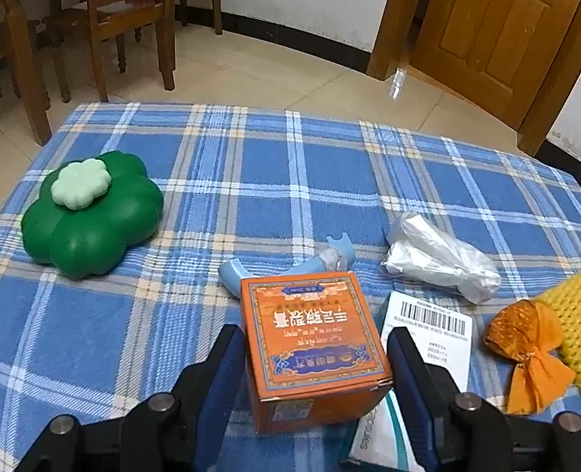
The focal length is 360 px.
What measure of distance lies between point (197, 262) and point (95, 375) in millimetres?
85

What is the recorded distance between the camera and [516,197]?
0.278m

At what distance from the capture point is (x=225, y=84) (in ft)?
4.907

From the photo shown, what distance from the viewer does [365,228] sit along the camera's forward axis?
0.229 meters

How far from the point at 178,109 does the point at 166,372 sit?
0.770ft

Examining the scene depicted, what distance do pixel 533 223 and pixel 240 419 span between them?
0.276 m

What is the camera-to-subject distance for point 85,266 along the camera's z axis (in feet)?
0.559

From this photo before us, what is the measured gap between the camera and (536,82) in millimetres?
1391

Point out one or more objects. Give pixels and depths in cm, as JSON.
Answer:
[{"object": "green clover-shaped container", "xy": [92, 219], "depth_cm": 17.6}, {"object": "orange box", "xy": [313, 323], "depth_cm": 11.6}]

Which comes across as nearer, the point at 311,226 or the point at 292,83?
the point at 311,226

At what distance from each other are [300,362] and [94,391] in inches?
4.37

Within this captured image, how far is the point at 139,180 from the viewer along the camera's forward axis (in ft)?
0.661

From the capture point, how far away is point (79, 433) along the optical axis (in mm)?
64

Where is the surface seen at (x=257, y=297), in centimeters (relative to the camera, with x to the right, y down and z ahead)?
(-1.1, 2.1, 12.1)

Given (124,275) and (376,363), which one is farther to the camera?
(124,275)

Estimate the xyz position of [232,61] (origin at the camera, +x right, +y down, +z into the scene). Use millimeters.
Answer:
(-313, -901, 1679)

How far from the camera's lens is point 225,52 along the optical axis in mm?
1745

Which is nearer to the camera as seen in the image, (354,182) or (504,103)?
(354,182)
